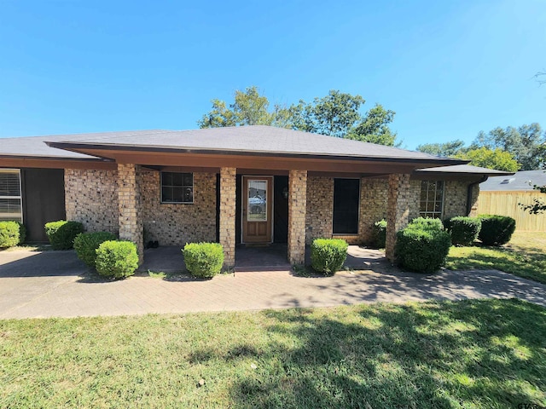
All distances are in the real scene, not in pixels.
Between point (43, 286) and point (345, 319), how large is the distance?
18.5 ft

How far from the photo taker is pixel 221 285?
483 centimetres

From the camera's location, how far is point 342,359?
263 centimetres

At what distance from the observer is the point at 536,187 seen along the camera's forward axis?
710cm

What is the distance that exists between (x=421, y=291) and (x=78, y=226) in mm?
9745

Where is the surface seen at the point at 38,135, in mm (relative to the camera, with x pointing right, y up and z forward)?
(-9972, 2924, 9914)

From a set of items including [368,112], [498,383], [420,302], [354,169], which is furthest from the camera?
[368,112]

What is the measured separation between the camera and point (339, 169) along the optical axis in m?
5.84

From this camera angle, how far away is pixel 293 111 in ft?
84.6

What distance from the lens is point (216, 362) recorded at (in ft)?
8.30

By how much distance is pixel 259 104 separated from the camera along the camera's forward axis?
24016 millimetres

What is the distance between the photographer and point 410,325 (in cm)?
336

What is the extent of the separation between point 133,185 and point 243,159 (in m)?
2.60

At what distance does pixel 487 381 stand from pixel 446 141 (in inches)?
2672

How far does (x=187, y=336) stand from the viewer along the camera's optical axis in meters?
2.99

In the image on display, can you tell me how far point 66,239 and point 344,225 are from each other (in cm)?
935

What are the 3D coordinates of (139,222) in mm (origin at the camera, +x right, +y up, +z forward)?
(-3246, -446, 5660)

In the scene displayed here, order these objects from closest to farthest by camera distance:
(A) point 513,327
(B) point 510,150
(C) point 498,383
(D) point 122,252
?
(C) point 498,383, (A) point 513,327, (D) point 122,252, (B) point 510,150

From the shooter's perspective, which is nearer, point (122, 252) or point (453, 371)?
point (453, 371)

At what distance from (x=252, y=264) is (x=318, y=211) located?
3.67 metres

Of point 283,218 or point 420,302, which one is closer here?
point 420,302

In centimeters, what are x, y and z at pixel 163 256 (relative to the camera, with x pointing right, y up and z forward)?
(-319, -152, 677)

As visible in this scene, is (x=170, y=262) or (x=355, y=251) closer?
(x=170, y=262)
